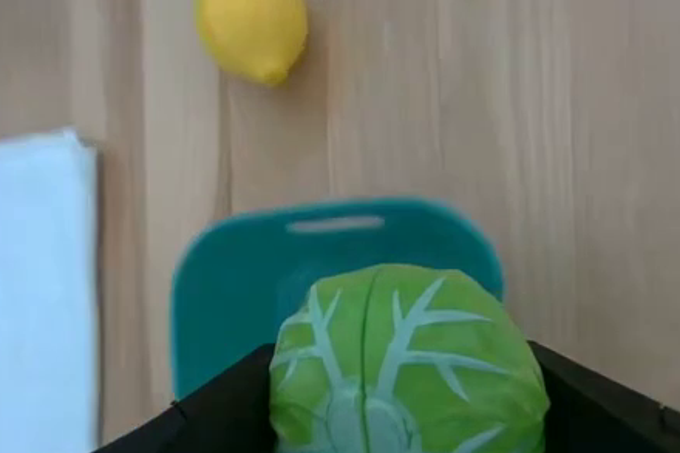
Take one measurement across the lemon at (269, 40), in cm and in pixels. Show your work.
Actual size ≈ 3.8 cm
Edges: (204, 40), (305, 40)
Size in pixels = 305 − 204 = 101 px
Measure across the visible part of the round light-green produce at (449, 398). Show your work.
Actual size ≈ 4.5 cm
Edges: (271, 398), (547, 398)
Size in pixels = 547 − 271 = 276 px
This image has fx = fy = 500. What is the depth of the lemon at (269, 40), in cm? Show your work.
Distance from the camera = focal length × actual size / size in pixels = 500 × 3.8 / 101 = 18.8 cm
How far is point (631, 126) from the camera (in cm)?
17.2
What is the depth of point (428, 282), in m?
0.083
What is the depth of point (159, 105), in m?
0.236
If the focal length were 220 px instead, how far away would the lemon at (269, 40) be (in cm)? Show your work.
Distance from the camera = focal length × actual size / size in pixels = 220 × 3.8 / 101 = 8.3 cm
